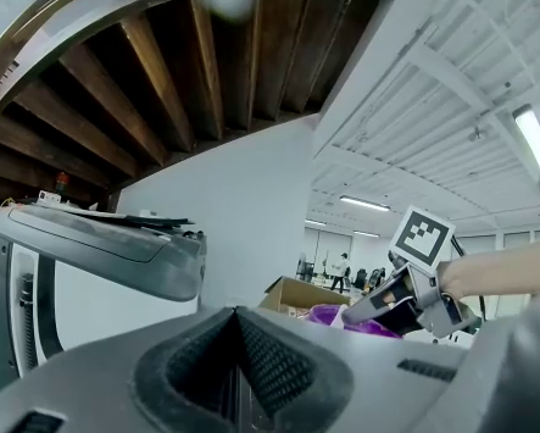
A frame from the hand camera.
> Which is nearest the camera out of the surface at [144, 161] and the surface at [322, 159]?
The surface at [144, 161]
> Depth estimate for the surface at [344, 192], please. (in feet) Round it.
13 ft
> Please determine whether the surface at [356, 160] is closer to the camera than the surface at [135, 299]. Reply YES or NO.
NO
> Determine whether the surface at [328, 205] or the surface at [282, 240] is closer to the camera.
The surface at [282, 240]
